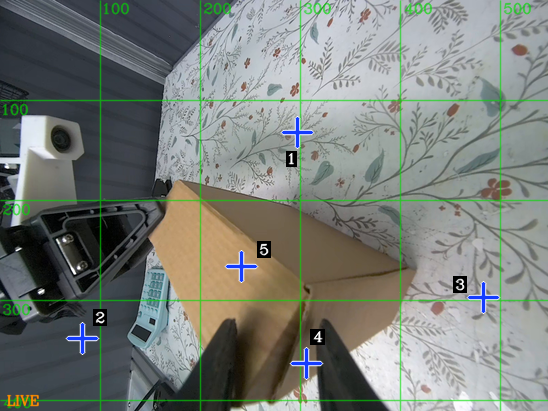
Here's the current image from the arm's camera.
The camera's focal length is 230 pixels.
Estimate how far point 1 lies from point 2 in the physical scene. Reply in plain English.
Just about 0.676 meters.
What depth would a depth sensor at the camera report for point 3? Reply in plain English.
0.166 meters or so.
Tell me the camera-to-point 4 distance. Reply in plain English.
About 0.103 meters from the camera.
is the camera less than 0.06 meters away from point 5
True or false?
false
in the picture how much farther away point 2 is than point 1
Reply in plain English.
About 0.257 meters.
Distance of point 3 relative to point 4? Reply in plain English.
0.150 meters
